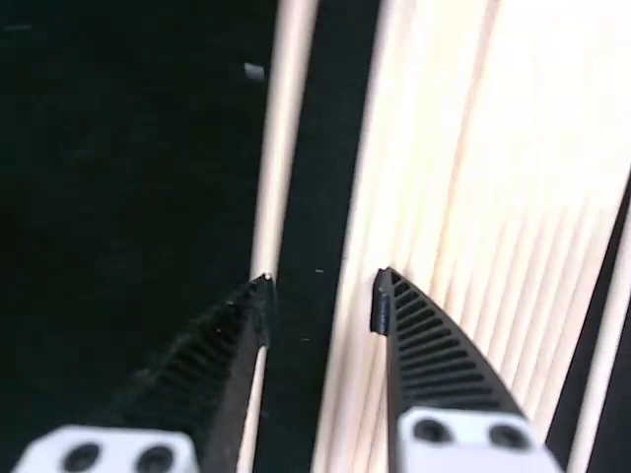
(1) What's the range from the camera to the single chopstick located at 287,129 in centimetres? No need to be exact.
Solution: Looking through the camera, the single chopstick located at 287,129 is about 12 cm away.
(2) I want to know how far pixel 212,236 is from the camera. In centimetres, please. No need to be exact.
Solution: The distance between the lens and pixel 212,236 is 13 cm.
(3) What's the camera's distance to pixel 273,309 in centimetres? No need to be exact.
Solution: The camera sees pixel 273,309 at a depth of 13 cm.
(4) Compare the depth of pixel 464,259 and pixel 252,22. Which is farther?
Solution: Of the pair pixel 464,259 and pixel 252,22, the one farther out is pixel 464,259.
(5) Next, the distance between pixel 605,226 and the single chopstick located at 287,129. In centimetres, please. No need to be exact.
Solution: Pixel 605,226 and the single chopstick located at 287,129 are 10 cm apart.
